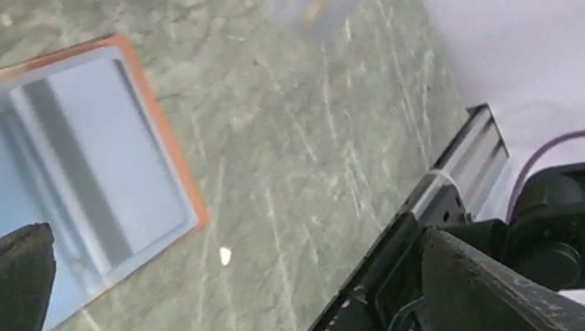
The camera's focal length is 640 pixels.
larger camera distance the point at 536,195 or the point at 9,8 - the point at 536,195
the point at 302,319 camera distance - 38.5 centimetres
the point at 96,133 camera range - 27.8 centimetres
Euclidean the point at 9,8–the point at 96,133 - 6.7 centimetres
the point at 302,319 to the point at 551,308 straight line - 29.8 centimetres
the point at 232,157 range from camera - 37.1 centimetres
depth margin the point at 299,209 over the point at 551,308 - 31.3 centimetres
